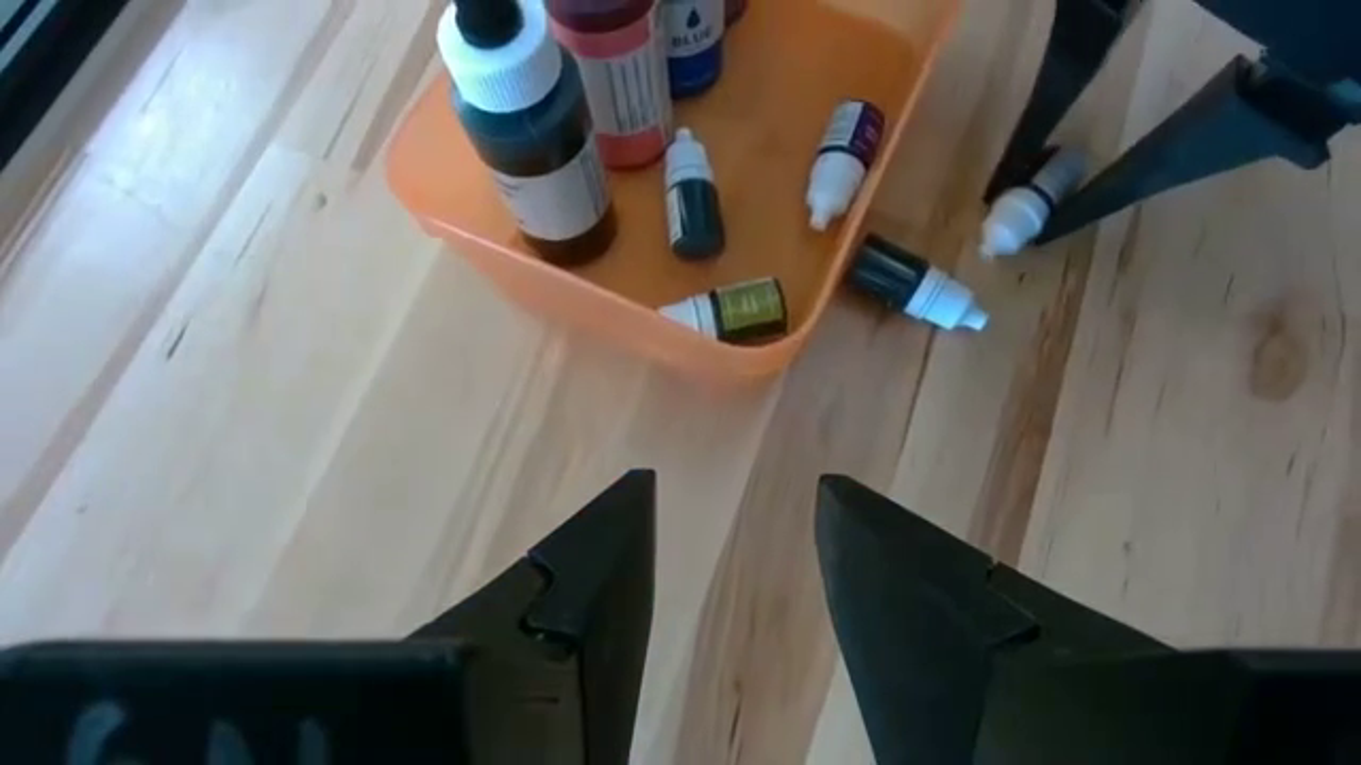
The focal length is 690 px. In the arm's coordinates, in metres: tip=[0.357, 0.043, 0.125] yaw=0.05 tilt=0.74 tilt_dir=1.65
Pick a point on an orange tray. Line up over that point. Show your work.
Orange tray: pixel (819, 52)
Going straight down, the gripper lands at: (729, 591)
Offset right in the image ≈ 0.042 m
Offset up in the image ≈ 0.207 m
Image right, in the arm's axes = (cos(yaw), sin(yaw)) = (cos(0.05), sin(0.05)) = (0.999, 0.050)
Image up, in the arm's axes = (-sin(yaw), cos(yaw)) = (-0.050, 0.999)
Move = offset right × image right + offset up × image up = 0.042 × (0.999, 0.050) + 0.207 × (-0.050, 0.999) = (0.032, 0.209) m
Goal = tip + move = (0.357, 0.043) + (0.032, 0.209) = (0.389, 0.252) m
Length of the move = √(0.032² + 0.209²) = 0.211 m
Lined up before moving (within 0.02 m)? 0.211 ≥ 0.02, so no
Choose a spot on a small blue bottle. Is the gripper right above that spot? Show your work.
Small blue bottle: pixel (707, 71)
Going straight down, the gripper lands at: (729, 591)
Offset right in the image ≈ -0.004 m
Offset up in the image ≈ 0.185 m
Image right, in the arm's axes = (cos(yaw), sin(yaw)) = (cos(0.05), sin(0.05)) = (0.999, 0.050)
Image up, in the arm's axes = (-sin(yaw), cos(yaw)) = (-0.050, 0.999)
Move = offset right × image right + offset up × image up = -0.004 × (0.999, 0.050) + 0.185 × (-0.050, 0.999) = (-0.013, 0.185) m
Goal = tip + move = (0.357, 0.043) + (-0.013, 0.185) = (0.344, 0.228) m
Length of the move = √((-0.013)² + 0.185²) = 0.185 m
Lined up (within 0.02 m)? 0.185 ≥ 0.02, so no
